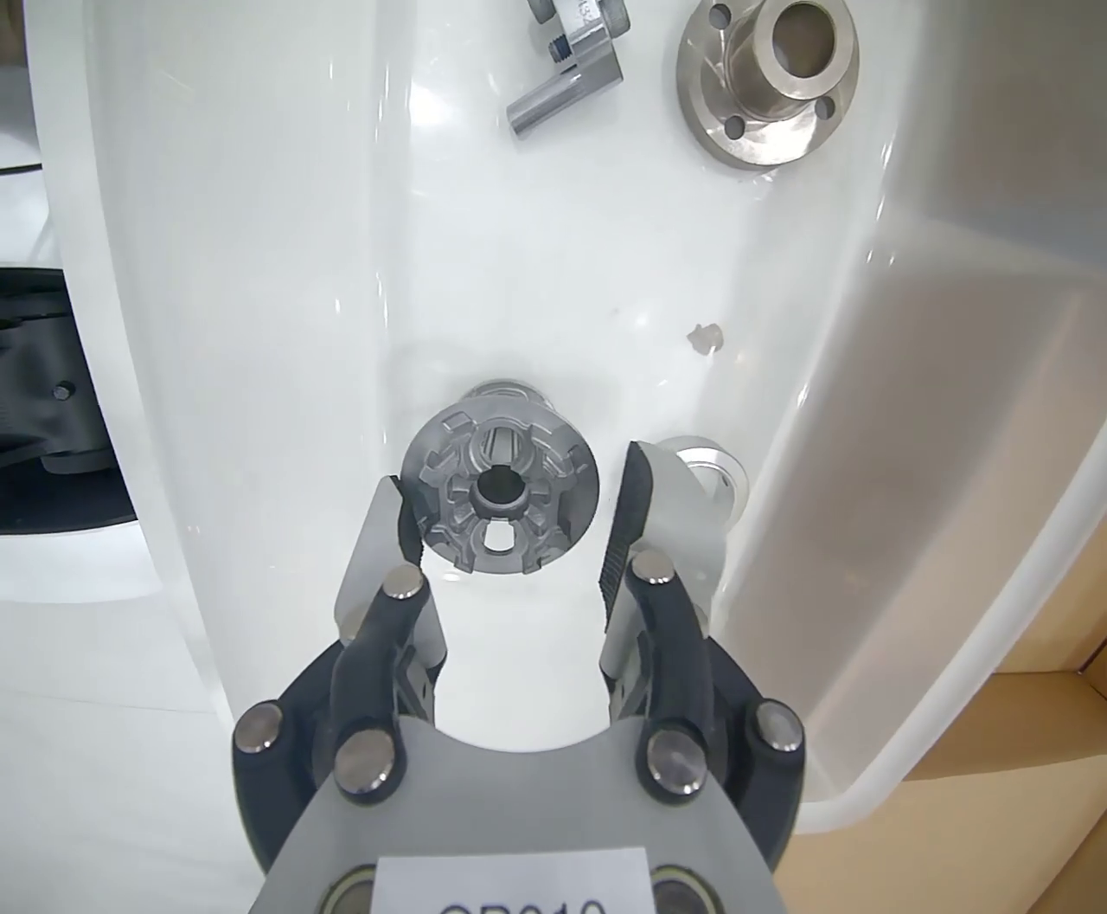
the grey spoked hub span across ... 5.2 centimetres
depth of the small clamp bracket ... 11.6 centimetres
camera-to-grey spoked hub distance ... 11.6 centimetres
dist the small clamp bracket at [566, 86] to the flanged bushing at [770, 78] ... 6.0 centimetres
